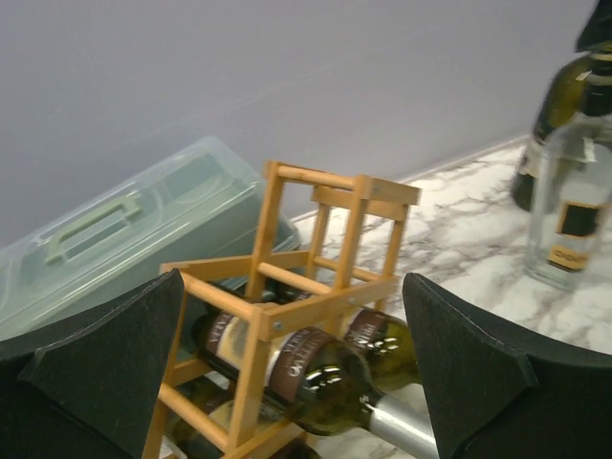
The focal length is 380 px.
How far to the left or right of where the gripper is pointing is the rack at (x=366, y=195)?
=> right: 5.7 centimeters
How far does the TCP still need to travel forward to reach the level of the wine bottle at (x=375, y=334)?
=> 7.8 centimeters
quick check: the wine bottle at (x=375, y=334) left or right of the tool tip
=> right
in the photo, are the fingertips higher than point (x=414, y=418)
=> yes
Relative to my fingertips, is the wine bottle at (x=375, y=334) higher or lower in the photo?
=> lower
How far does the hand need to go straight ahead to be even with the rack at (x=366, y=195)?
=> 15.6 centimeters
